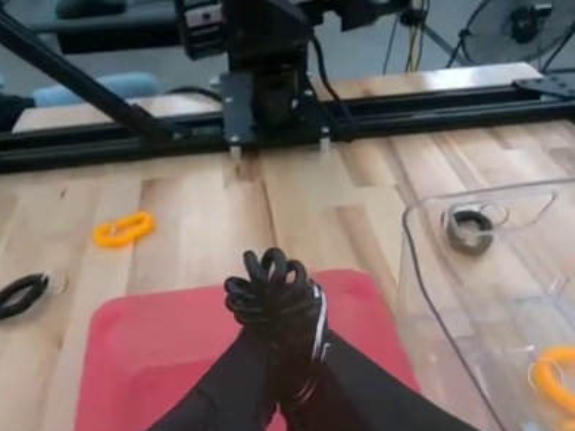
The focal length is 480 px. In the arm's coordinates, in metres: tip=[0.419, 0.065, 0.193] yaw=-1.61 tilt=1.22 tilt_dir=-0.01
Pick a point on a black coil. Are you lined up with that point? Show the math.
Black coil: pixel (269, 299)
Going straight down, the gripper lands at: (287, 348)
Gap right in the picture: about -0.003 m
Gap up in the picture: about 0.003 m
Picture right, in the arm's axes = (cos(yaw), sin(yaw)) = (cos(-1.61), sin(-1.61)) = (-0.039, -0.999)
Picture up, in the arm's axes = (-sin(yaw), cos(yaw)) = (0.999, -0.039)
Move = gap right * picture right + gap up * picture up = -0.003 * (-0.039, -0.999) + 0.003 * (0.999, -0.039) = (0.003, 0.003) m
Target = tip + move = (0.419, 0.065) + (0.003, 0.003) = (0.422, 0.068) m
Length of the move = sqrt(0.003^2 + 0.003^2) = 0.004 m
Lined up (within 0.02 m)? 0.004 < 0.02, so yes
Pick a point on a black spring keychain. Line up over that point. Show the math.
Black spring keychain: pixel (28, 287)
Going straight down, the gripper lands at: (287, 348)
Gap right in the picture: about -0.212 m
Gap up in the picture: about 0.231 m
Picture right, in the arm's axes = (cos(yaw), sin(yaw)) = (cos(-1.61), sin(-1.61)) = (-0.039, -0.999)
Picture up, in the arm's axes = (-sin(yaw), cos(yaw)) = (0.999, -0.039)
Move = gap right * picture right + gap up * picture up = -0.212 * (-0.039, -0.999) + 0.231 * (0.999, -0.039) = (0.239, 0.203) m
Target = tip + move = (0.419, 0.065) + (0.239, 0.203) = (0.658, 0.268) m
Length of the move = sqrt(0.239^2 + 0.203^2) = 0.314 m
Lined up to begin with (within 0.02 m)? 0.314 >= 0.02, so no
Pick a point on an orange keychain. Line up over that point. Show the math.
Orange keychain: pixel (116, 234)
Going straight down, the gripper lands at: (287, 348)
Gap right in the picture: about -0.147 m
Gap up in the picture: about 0.300 m
Picture right, in the arm's axes = (cos(yaw), sin(yaw)) = (cos(-1.61), sin(-1.61)) = (-0.039, -0.999)
Picture up, in the arm's axes = (-sin(yaw), cos(yaw)) = (0.999, -0.039)
Move = gap right * picture right + gap up * picture up = -0.147 * (-0.039, -0.999) + 0.300 * (0.999, -0.039) = (0.305, 0.135) m
Target = tip + move = (0.419, 0.065) + (0.305, 0.135) = (0.724, 0.200) m
Length of the move = sqrt(0.305^2 + 0.135^2) = 0.334 m
Lined up to begin with (within 0.02 m)? 0.334 >= 0.02, so no
